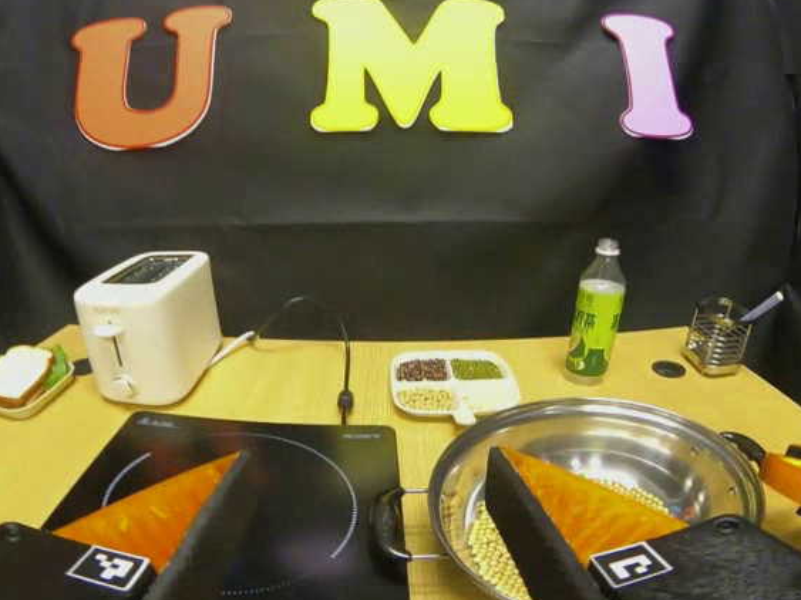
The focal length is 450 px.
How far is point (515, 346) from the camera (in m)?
0.607
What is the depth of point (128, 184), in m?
0.684
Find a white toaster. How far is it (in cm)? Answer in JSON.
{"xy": [145, 307], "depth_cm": 42.0}
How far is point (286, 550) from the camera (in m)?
0.233
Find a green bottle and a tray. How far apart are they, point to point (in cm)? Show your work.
Green bottle: at (601, 282), depth ~ 46.1 cm
Tray: at (480, 395), depth ~ 46.0 cm
Offset across the image ~ 19.5 cm
Depth offset = 46.1 - 46.0 = 0.1 cm
Total distance = sqrt(offset across the image**2 + depth offset**2) = sqrt(19.5**2 + 0.1**2) = 19.5 cm
